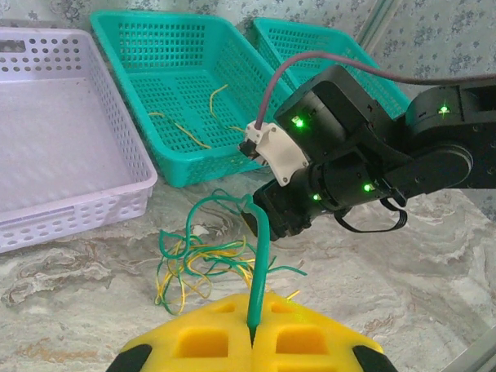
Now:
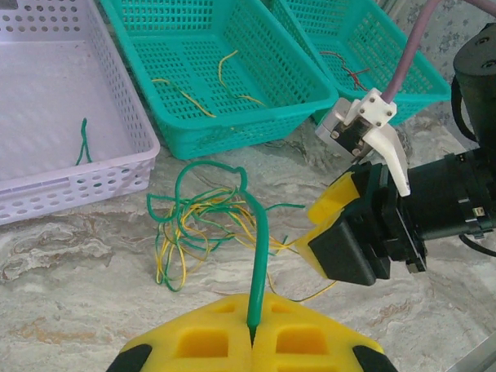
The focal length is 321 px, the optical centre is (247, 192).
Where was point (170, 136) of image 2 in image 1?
[166, 166]
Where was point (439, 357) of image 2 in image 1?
[421, 369]
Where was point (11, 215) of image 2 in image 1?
[18, 242]
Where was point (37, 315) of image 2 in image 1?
[41, 335]
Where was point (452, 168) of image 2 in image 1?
moved
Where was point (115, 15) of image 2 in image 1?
[115, 57]
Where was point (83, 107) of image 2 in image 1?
[84, 139]
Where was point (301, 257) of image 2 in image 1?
[289, 276]
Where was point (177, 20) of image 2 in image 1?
[171, 58]
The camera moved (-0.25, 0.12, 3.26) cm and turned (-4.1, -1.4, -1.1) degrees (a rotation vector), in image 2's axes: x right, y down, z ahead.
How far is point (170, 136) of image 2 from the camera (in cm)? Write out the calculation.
In image 1: (166, 166)
Lens distortion: small
Corrected for the turn = (166, 166) rotated by (4.1, 1.4, 1.1) degrees = (174, 141)
Parallax in y = 141 − 136 = 5 px, too small to triangulate
Estimated depth ≈ 38.4 cm
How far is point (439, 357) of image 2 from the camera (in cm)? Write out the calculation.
In image 1: (421, 369)
Lens distortion: small
Corrected for the turn = (421, 369) rotated by (4.1, 1.4, 1.1) degrees = (422, 345)
Parallax in x = 422 − 439 = -17 px
Pixels from centre = 422 − 247 = 175 px
Depth = (focal length × move right − pixels from centre × move ahead) / parallax = (321 × (-0.25) − 175 × 3.26) / (-17) = (-80.25 − 570.5) / (-17) = -650.75 / (-17) = 38.3 cm
